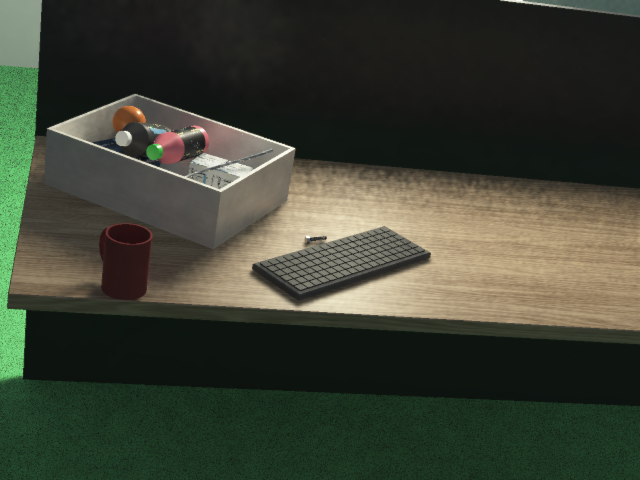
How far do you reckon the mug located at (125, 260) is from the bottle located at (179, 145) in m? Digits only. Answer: 0.40
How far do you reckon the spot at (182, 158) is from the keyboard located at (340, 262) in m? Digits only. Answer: 0.39
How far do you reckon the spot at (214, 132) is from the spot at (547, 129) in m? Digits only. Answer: 0.93
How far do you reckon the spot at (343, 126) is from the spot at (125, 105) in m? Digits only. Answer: 0.59
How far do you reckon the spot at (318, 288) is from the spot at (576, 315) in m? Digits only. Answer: 0.50
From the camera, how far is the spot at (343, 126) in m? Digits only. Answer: 2.75
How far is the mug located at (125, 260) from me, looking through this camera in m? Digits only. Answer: 1.86
